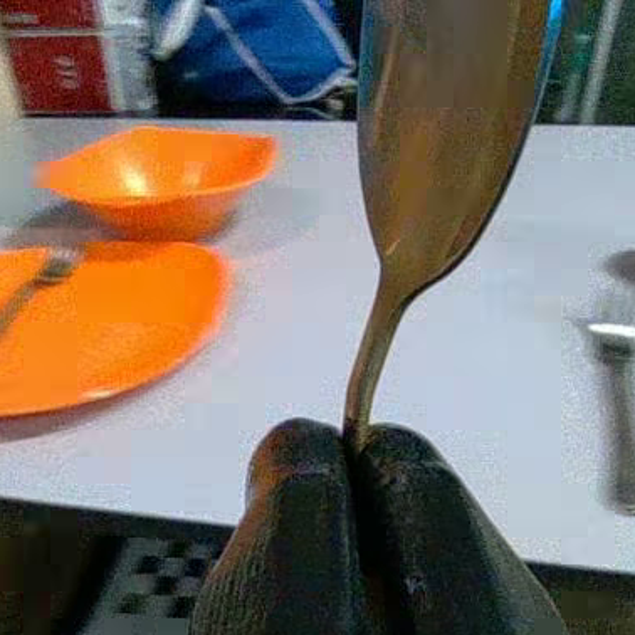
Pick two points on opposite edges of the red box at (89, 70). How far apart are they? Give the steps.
Actual span ≈ 19.0 cm
Opposite edges: (15, 74), (149, 68)
Apparent span = sqrt((149 - 15)^2 + (74 - 68)^2) = 134 px
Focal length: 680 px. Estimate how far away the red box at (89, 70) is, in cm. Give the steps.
Distance from the camera = focal length * actual span / apparent span = 680 * 19.0 / 134 = 96.4 cm
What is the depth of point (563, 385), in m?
0.359
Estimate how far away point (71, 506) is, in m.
0.305
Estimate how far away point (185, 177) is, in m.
0.608
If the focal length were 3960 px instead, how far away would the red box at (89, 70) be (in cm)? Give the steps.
Distance from the camera = focal length * actual span / apparent span = 3960 * 19.0 / 134 = 561.5 cm
